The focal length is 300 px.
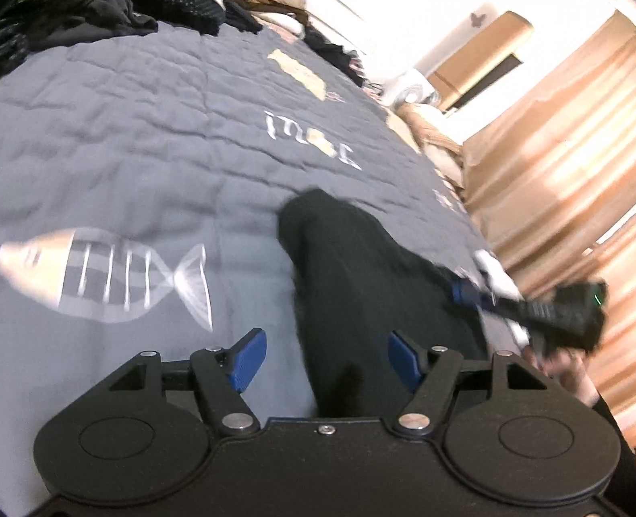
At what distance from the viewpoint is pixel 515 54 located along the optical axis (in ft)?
4.583

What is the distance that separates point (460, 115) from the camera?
5.694 feet

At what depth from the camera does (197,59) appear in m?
0.370

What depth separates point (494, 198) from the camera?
1514mm

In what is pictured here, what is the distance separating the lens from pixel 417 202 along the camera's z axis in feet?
2.006

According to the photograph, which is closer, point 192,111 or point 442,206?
point 192,111

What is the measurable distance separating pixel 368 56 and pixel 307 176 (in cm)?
176.4

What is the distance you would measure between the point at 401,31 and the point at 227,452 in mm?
2166

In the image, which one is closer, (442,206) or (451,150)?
(442,206)

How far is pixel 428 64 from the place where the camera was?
1.788 metres

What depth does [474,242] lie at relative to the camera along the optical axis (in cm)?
79.9

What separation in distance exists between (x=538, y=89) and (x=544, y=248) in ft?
3.182

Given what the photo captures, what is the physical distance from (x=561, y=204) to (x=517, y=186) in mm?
286

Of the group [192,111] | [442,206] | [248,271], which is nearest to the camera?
[248,271]

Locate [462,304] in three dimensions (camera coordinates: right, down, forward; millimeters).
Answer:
(168, 53, 320)

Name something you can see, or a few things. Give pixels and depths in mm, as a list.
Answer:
- black garment [351, 277]: 221 mm
- grey quilted bedspread [137, 156]: 194 mm

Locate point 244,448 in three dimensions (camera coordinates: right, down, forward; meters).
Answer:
(-0.016, 0.040, 0.053)

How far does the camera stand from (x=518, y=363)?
8.0 centimetres
